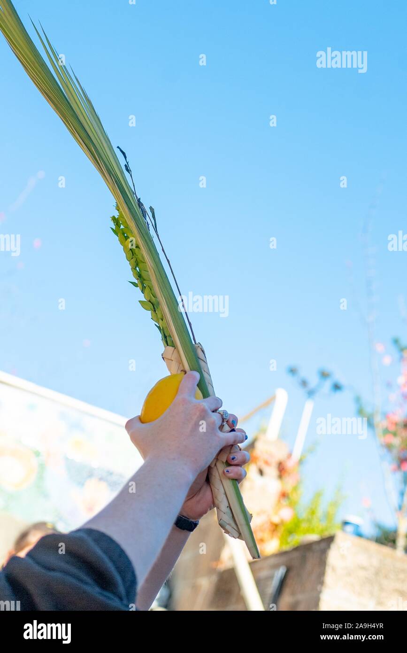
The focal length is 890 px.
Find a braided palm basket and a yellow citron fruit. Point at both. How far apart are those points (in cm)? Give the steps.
Braided palm basket: at (220, 460), depth ≈ 109.3 cm
Yellow citron fruit: at (162, 397), depth ≈ 101.6 cm
Offset across the image ≈ 10.8 cm
Depth offset = 109.3 - 101.6 = 7.7 cm
Straight-line distance = √(offset across the image² + depth offset²) = √(10.8² + 7.7²) = 13.3 cm
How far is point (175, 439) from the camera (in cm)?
91.6
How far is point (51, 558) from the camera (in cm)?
81.8
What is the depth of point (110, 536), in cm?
81.1
